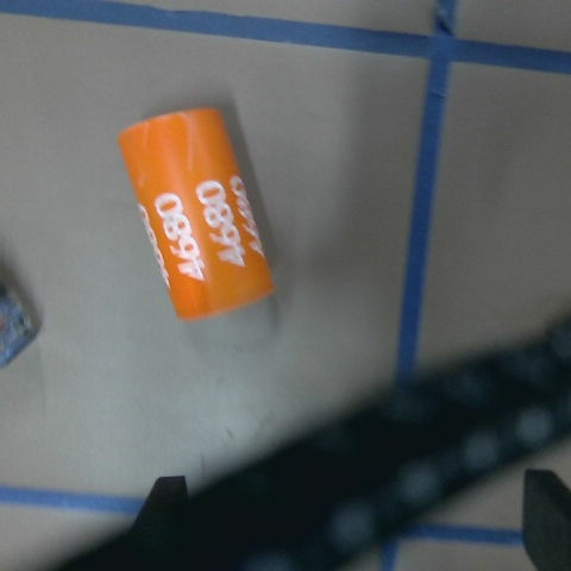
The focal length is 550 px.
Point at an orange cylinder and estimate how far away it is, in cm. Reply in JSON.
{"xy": [181, 165], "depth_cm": 22.3}
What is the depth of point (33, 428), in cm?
28.3
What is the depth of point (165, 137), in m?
0.22
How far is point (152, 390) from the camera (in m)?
0.28
